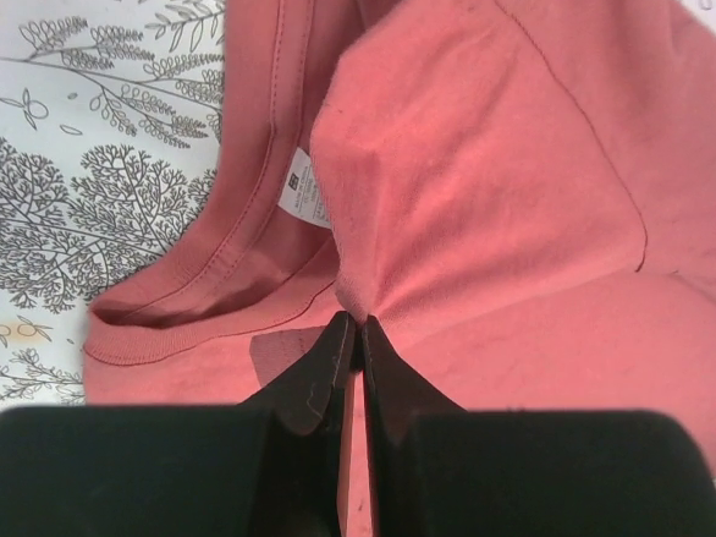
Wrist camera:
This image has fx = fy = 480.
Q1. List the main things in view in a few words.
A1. Coral garment, small white tag, black gripper, patterned surface

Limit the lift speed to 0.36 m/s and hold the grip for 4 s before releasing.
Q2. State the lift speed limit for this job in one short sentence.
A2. The lift speed limit is 0.36 m/s.

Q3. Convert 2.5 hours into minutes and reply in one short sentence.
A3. 2.5 hours is 150 minutes.

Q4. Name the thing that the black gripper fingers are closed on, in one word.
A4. Fabric

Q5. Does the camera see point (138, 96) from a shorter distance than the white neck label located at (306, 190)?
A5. Yes

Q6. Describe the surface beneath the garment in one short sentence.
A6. It is a white surface printed with dark leaf and branch patterns.

